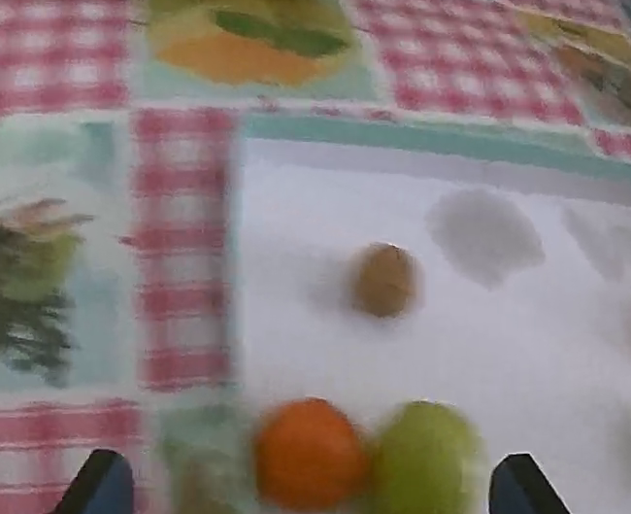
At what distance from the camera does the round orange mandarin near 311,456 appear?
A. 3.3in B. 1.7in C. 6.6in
C.
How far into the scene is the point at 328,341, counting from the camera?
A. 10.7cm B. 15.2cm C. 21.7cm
C.
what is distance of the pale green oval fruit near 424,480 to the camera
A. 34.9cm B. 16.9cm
B.
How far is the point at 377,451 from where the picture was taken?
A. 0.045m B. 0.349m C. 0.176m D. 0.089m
C.
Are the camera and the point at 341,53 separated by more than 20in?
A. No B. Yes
A.
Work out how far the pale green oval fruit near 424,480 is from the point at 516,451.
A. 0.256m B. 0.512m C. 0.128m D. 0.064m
D.
